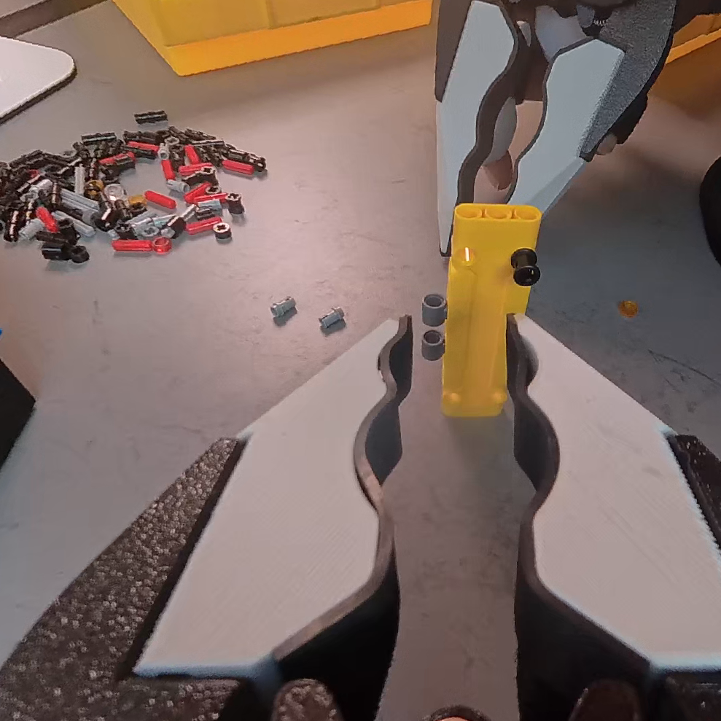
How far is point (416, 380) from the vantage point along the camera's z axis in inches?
9.16

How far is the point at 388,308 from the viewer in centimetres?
25.9

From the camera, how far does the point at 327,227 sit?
298mm

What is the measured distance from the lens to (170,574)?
0.254 feet

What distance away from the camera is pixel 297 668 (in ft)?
0.21

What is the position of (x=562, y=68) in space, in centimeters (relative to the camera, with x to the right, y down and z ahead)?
(8.2, -11.5, 22.5)

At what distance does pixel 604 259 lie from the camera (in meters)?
0.27

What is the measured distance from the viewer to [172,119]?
0.37m

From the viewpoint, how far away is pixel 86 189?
0.32 metres

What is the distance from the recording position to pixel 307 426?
101mm
